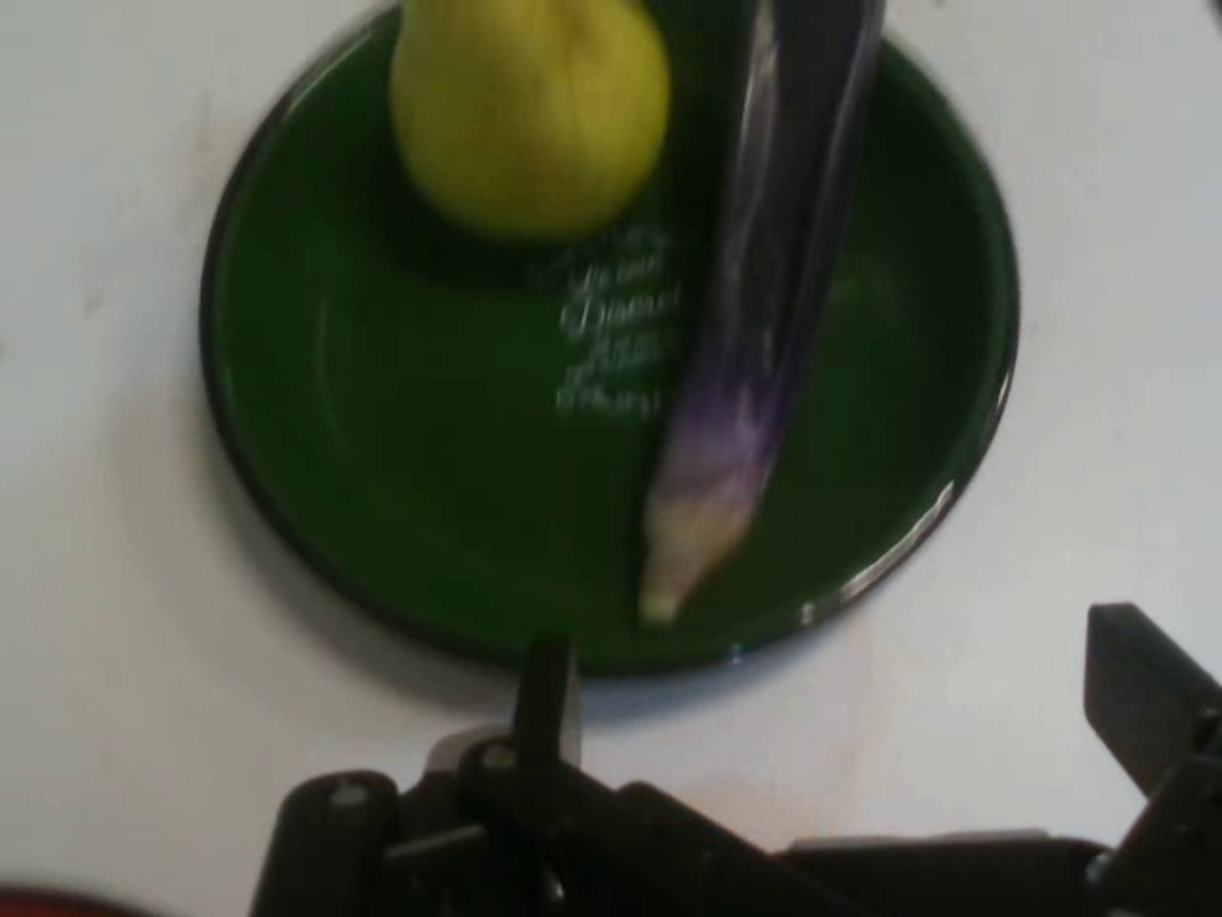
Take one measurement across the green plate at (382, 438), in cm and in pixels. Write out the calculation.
Real span ≈ 21.9 cm
Edge pixels: (203, 352), (1018, 328)
Span in the image = sqrt((1018 - 203)^2 + (352 - 328)^2) = 815 px
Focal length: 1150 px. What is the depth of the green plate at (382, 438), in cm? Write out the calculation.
Distance from the camera = focal length * real span / span in the image = 1150 * 21.9 / 815 = 30.9 cm
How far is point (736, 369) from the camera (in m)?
0.309
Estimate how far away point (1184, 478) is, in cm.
32.9
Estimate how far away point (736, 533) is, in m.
0.301
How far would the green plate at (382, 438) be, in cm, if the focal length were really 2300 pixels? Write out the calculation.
Distance from the camera = focal length * real span / span in the image = 2300 * 21.9 / 815 = 61.8 cm
